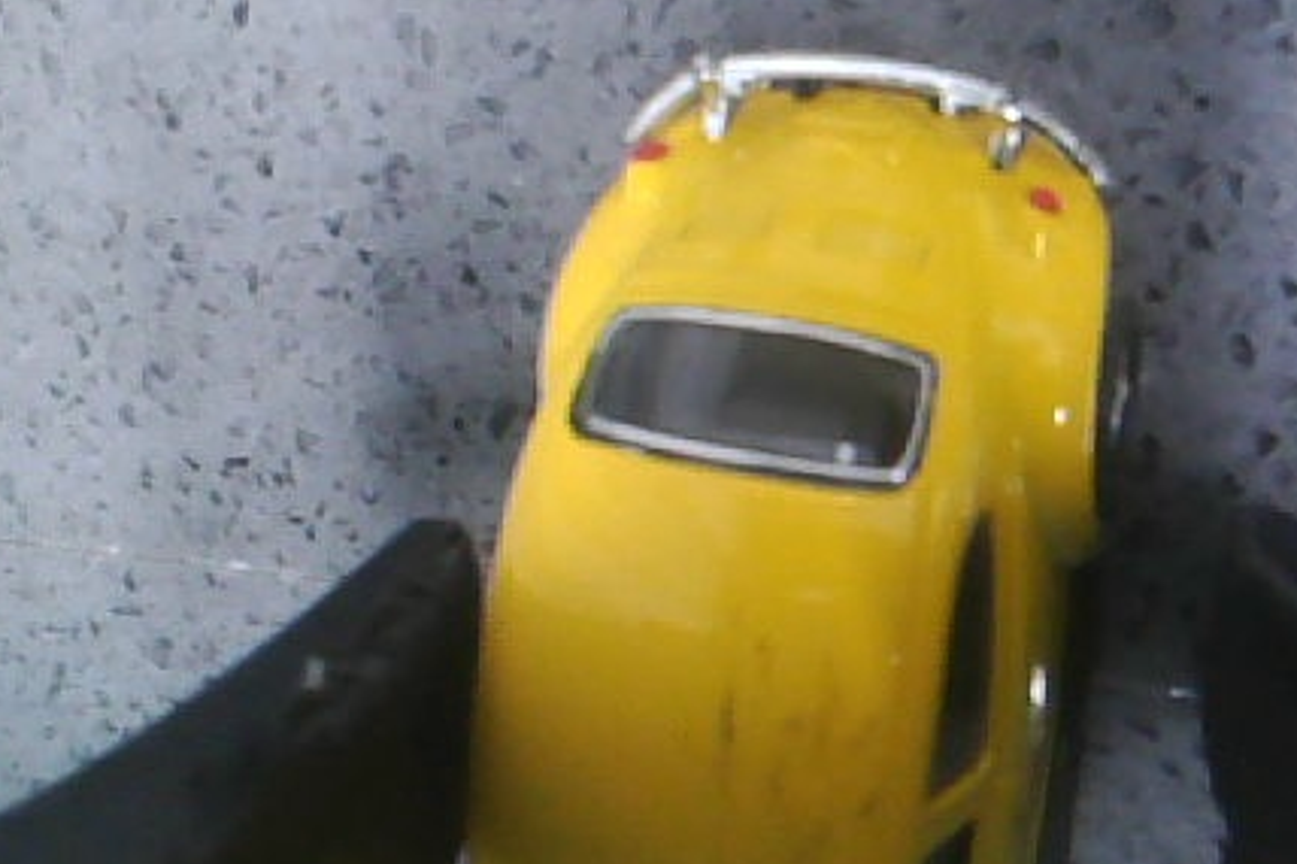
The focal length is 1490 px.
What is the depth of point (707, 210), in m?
0.113
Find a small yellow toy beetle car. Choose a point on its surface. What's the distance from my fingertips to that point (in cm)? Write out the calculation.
Where the fingertips would meet: at (830, 695), depth ≈ 11.6 cm
Small yellow toy beetle car: at (804, 510), depth ≈ 10.0 cm
Forward = object depth - fingertip depth = 10.0 - 11.6 = -1.6 cm
Right of the fingertips ≈ -0.2 cm
Down from the fingertips ≈ -1.7 cm
Total distance = √(forward² + right² + down²) = √((-1.6)² + (-0.2)² + (-1.7)²) = 2.3 cm
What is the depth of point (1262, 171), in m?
0.121
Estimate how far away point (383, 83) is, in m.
0.148
